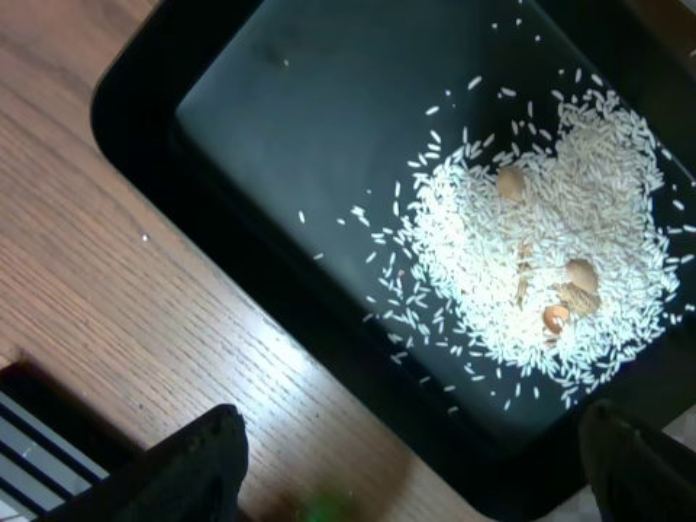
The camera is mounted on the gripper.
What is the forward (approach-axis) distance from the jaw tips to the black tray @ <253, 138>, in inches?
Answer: 6.3 in
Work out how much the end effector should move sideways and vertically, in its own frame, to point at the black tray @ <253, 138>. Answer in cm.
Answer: left by 7.6 cm; up by 2.6 cm
